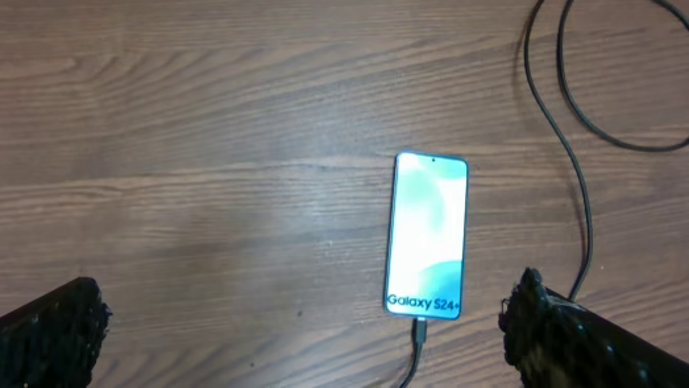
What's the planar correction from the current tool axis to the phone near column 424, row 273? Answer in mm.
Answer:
In the gripper's frame, pointing the fingers straight at the phone near column 424, row 273 calls for a shift of 108 mm to the right and 217 mm down.
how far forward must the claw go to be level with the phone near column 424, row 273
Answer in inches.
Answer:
In the gripper's forward direction, the gap from the tips to the phone near column 424, row 273 measures 9.8 in.
